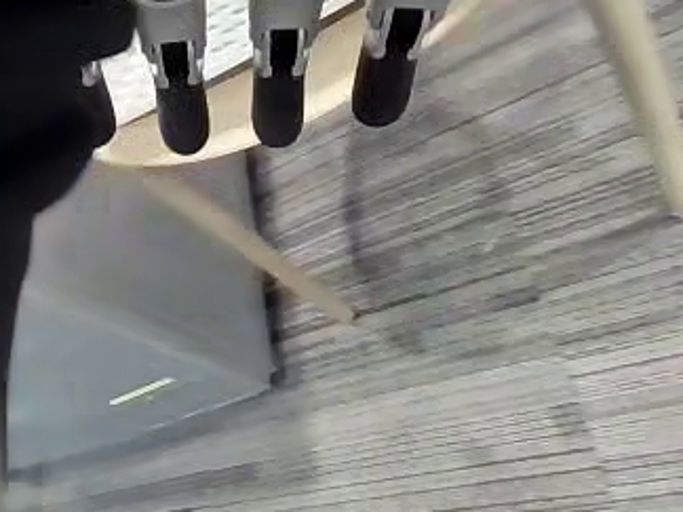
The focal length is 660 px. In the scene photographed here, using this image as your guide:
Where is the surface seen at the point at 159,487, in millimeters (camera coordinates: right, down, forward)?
(-299, 388, 1078)

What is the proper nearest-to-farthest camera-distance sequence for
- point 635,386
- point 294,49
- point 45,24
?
point 45,24
point 294,49
point 635,386

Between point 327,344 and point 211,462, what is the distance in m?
0.270

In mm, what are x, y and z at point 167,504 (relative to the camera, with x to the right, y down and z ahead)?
(-281, 409, 1063)

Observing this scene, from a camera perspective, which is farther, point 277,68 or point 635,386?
point 635,386

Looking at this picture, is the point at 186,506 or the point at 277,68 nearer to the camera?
the point at 277,68

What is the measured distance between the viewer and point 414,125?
1.095m

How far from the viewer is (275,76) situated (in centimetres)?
18.1

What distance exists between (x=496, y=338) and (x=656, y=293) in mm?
179

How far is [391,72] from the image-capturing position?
177 millimetres

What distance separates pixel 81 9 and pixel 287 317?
102.8 centimetres

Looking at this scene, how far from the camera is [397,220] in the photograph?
1.053 m

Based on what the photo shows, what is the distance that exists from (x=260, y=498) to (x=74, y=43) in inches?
40.05

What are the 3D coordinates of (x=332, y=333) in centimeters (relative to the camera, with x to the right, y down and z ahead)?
(-1.6, 11.8, 103.6)

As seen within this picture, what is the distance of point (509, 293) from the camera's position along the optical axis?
94.4 centimetres

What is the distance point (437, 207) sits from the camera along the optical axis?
40.57 inches

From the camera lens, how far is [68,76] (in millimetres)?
66

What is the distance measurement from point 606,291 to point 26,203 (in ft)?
2.911

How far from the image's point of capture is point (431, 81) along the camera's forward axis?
3.648 feet

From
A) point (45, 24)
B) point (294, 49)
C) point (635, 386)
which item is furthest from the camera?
point (635, 386)

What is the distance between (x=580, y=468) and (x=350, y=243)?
1.394 ft

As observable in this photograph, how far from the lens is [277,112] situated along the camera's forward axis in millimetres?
193

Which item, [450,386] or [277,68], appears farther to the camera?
[450,386]
